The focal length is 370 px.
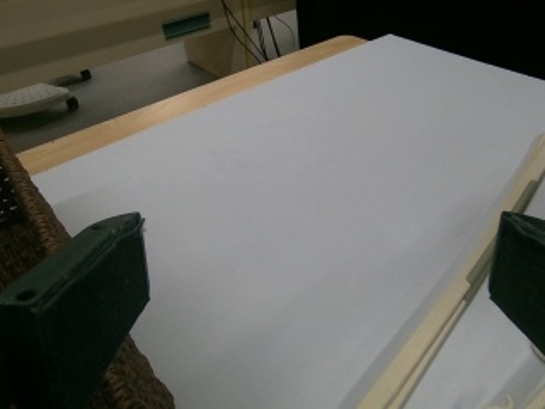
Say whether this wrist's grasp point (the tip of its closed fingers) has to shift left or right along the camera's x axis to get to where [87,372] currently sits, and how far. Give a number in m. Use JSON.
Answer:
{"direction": "left", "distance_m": 0.046}

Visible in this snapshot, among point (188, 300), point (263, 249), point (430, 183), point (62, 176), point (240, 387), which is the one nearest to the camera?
point (240, 387)

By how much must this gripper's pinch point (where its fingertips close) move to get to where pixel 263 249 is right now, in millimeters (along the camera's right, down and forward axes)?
(-20, 30, 192)

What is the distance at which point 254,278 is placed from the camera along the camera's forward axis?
28.4cm

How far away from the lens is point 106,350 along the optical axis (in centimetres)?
7.5

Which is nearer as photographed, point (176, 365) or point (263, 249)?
point (176, 365)

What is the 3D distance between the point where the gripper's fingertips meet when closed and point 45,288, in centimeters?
7.2

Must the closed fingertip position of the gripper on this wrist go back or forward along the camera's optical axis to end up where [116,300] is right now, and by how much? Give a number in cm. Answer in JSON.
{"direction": "back", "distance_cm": 3.4}

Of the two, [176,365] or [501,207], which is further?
[501,207]

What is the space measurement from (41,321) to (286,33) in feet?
7.135

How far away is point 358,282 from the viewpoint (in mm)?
278

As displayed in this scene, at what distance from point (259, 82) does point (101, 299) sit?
0.540 meters

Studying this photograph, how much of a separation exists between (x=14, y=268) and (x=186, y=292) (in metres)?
0.142

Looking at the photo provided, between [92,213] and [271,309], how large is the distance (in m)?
0.195

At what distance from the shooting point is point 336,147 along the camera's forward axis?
40.7cm

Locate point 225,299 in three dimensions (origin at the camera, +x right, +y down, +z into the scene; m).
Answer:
(-0.034, 0.069, 0.271)

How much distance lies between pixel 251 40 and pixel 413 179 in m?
1.530

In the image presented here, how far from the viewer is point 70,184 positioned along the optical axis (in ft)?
1.237

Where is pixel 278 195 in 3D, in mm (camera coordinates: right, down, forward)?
(6, -9, 354)

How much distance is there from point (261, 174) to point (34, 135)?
5.147ft

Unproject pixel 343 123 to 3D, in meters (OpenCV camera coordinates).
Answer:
(0.085, -0.098, 0.444)

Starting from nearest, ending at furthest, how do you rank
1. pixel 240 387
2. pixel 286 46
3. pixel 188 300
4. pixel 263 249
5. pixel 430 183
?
pixel 240 387, pixel 188 300, pixel 263 249, pixel 430 183, pixel 286 46

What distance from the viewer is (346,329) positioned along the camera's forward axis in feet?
0.820

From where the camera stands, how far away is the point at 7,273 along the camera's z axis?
0.292 meters

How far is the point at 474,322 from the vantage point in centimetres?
24.8

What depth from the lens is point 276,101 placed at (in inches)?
19.32
